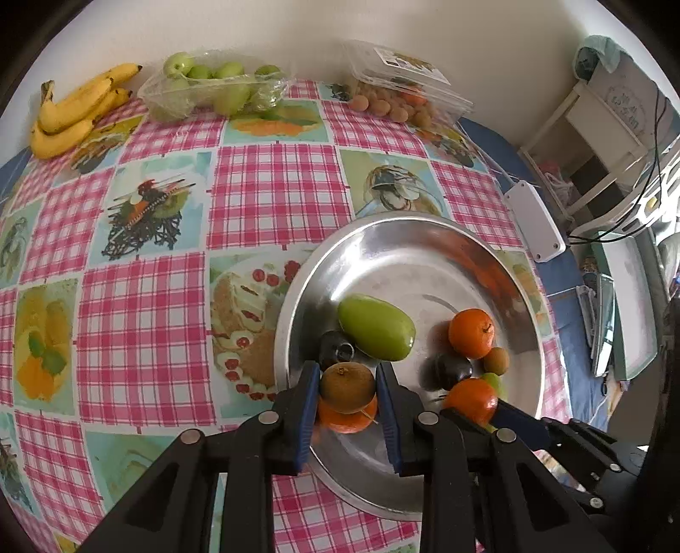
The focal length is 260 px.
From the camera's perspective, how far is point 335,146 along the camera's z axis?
245 millimetres

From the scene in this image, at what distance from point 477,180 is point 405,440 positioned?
0.354m

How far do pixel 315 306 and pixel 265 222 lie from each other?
0.279 feet

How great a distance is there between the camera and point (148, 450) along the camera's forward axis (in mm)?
115

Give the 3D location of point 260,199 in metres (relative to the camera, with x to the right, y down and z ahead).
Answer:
(-0.071, -0.084, 0.201)

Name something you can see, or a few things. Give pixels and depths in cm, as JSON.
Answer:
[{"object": "brown kiwi", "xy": [347, 386], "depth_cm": 11.0}, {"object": "round metal tray", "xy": [408, 238], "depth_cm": 20.5}]

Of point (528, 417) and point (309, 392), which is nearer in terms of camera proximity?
point (309, 392)

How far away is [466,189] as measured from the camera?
0.942 feet

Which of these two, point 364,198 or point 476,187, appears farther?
point 476,187

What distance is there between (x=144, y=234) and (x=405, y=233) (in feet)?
0.709

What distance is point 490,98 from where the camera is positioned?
35.2 centimetres

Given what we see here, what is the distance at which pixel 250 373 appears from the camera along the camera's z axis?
15.6cm

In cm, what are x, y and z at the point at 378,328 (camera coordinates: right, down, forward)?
(2.0, 1.7, 15.7)

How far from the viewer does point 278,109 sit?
0.832 feet

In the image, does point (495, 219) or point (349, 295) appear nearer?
point (349, 295)

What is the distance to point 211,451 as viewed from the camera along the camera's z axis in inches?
2.49

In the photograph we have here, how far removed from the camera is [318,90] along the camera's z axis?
29.3 cm

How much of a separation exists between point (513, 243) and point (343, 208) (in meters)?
0.228
